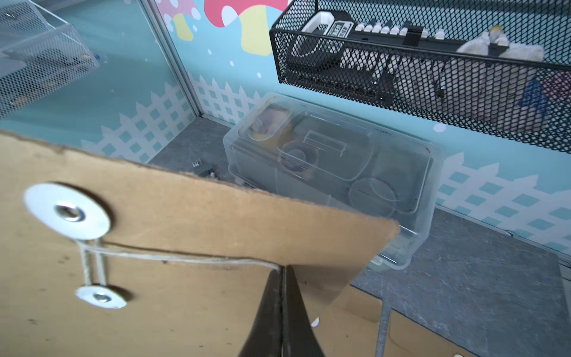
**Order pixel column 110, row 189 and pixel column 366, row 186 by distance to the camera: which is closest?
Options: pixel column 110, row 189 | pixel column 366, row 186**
pixel column 110, row 189

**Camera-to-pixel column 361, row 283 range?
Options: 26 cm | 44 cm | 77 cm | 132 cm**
44 cm

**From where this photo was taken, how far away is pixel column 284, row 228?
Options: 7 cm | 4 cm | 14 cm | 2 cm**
7 cm

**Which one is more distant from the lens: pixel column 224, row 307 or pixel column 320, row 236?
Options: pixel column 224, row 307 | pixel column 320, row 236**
pixel column 224, row 307

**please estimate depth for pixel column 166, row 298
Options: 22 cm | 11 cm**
11 cm

